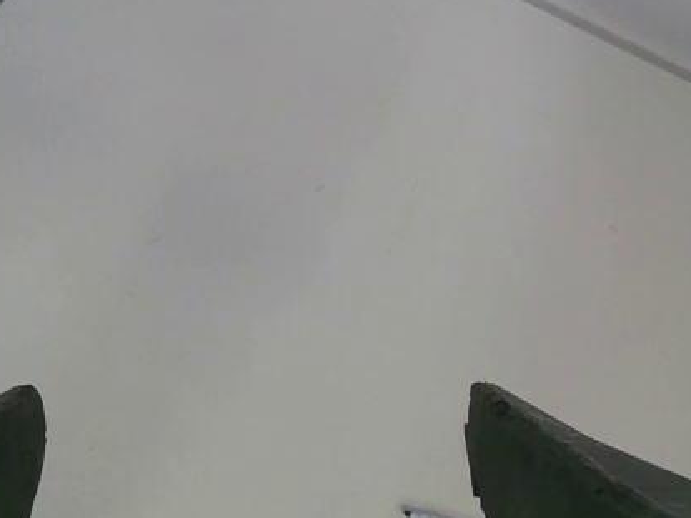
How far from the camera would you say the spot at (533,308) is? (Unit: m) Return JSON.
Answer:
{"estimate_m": 0.489}
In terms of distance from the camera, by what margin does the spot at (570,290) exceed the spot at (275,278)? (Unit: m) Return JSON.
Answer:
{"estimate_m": 0.069}
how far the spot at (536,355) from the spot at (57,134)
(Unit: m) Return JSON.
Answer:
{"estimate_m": 0.334}
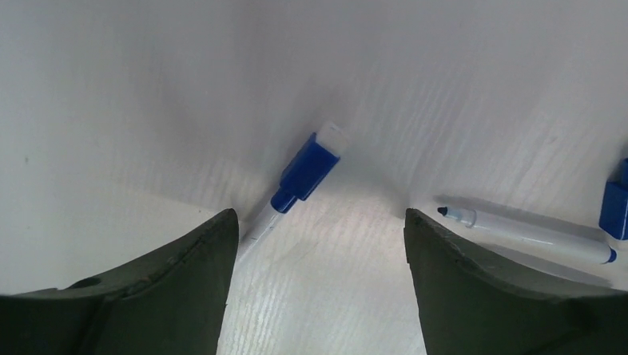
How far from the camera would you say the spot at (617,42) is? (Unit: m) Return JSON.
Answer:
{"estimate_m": 0.119}
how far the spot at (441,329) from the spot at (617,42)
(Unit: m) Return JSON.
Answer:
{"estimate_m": 0.120}
